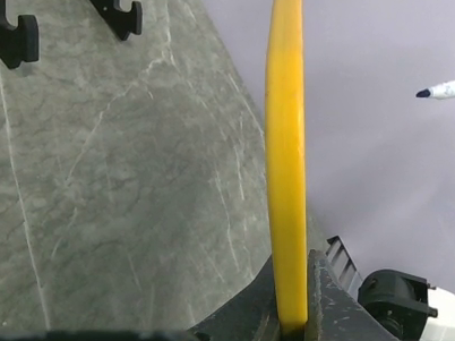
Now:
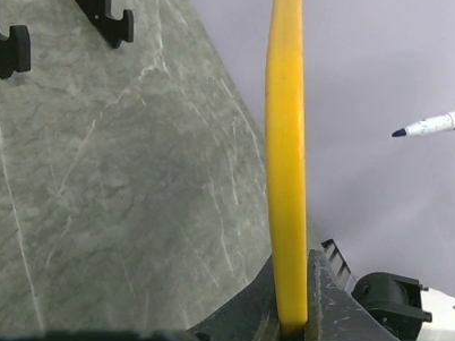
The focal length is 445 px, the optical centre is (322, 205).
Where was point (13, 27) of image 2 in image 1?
[21, 17]
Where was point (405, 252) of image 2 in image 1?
[411, 249]
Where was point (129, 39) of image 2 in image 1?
[137, 31]
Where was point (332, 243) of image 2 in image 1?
[337, 239]
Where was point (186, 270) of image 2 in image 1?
[191, 264]
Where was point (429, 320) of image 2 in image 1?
[435, 315]
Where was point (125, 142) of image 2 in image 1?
[132, 134]
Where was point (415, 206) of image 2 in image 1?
[422, 204]
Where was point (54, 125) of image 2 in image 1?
[62, 116]
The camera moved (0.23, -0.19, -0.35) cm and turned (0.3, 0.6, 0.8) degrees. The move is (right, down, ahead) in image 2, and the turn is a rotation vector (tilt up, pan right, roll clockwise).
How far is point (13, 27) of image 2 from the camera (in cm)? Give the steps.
Match in image 1: (21, 17)
Lens distortion: too large to triangulate
Depth ≈ 29.5 cm
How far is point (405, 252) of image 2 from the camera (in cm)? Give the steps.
Match in image 1: (411, 249)
Lens distortion: small
Without the rotation = (411, 249) rotated by (-0.3, -0.6, -0.8) degrees = (407, 250)
Disparity in x = 407 - 405 = 2 px, too small to triangulate
Depth ≈ 76.4 cm
